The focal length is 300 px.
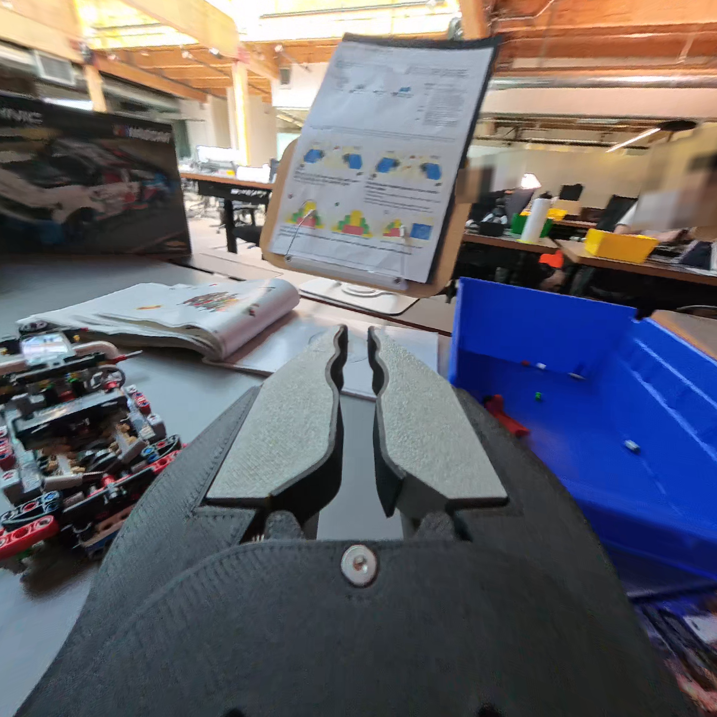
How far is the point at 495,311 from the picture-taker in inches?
16.20

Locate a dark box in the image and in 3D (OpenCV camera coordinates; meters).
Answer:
(85, 182), at (-0.548, -0.353, 0.604)

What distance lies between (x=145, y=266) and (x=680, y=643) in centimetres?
85.8

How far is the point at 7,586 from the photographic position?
15.4 centimetres

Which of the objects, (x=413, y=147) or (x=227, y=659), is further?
(x=413, y=147)

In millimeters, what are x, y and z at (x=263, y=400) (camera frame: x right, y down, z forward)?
(-29, 13, 90)

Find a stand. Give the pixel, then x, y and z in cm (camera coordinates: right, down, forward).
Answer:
(388, 155), at (4.9, -33.5, 49.7)

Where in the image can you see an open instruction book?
(174, 310)

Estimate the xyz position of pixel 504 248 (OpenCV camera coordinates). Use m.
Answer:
(0.761, -0.572, 1.570)

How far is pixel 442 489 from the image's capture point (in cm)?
6.6

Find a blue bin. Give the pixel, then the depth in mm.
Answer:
(543, 329), 401 mm

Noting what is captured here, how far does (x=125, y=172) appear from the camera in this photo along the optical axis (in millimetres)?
627

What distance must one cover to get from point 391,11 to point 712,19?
433.0 cm

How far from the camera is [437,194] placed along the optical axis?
1.560ft

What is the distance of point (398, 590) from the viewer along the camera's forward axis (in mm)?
47

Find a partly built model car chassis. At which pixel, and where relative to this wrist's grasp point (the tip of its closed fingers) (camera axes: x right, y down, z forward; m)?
(70,434), offset (-0.191, 0.065, 0.047)

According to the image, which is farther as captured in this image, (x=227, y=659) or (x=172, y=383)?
(x=172, y=383)

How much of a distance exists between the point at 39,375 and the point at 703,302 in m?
2.119

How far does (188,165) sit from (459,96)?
6011mm

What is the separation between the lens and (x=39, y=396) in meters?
0.244

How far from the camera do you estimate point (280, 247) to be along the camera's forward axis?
0.527 meters

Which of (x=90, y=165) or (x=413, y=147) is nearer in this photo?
(x=413, y=147)
